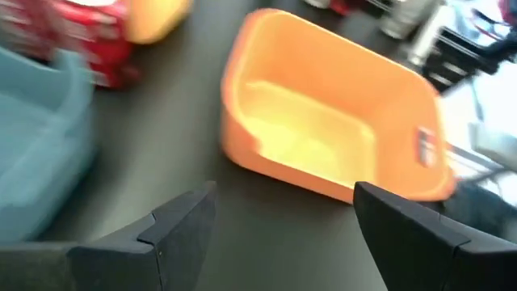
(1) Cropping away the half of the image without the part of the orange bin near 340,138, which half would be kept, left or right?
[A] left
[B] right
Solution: [B]
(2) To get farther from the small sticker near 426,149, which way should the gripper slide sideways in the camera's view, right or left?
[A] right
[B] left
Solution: [B]
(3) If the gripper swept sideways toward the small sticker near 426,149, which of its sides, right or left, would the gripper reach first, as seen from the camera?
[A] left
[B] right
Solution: [A]
